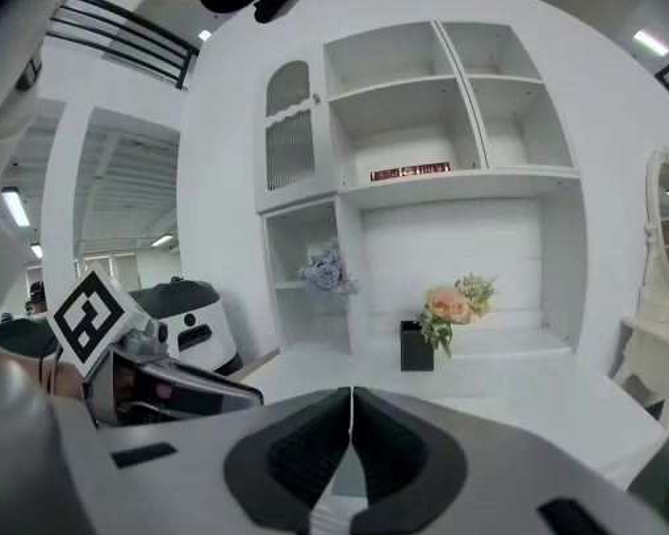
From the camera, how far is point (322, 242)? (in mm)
Roughly 865 mm.
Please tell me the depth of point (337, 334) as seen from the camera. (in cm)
The depth is 81 cm.
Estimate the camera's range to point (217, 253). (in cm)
116 cm, roughly.
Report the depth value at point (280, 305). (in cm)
It's 70 cm away.
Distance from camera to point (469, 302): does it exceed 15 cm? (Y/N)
Y
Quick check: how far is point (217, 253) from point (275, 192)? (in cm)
approx 76 cm
